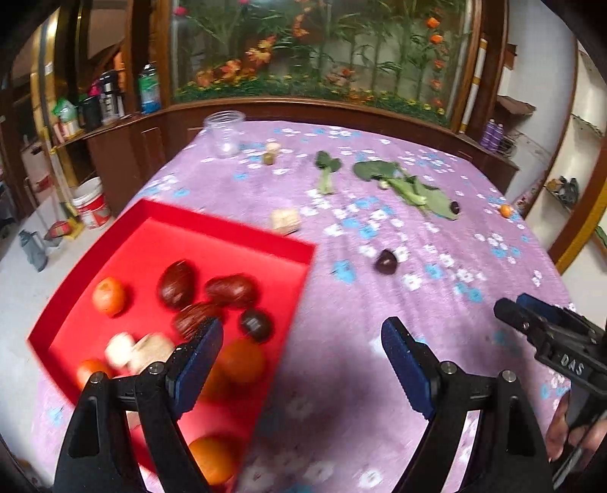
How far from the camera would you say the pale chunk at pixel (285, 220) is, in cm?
26.3 centimeters
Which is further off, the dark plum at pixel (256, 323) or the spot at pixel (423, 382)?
The dark plum at pixel (256, 323)
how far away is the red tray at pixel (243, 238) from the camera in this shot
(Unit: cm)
24.0 centimeters
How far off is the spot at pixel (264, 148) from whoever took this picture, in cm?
46.4 centimeters
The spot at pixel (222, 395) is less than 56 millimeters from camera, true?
Nope
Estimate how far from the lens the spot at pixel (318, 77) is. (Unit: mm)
1016 millimeters
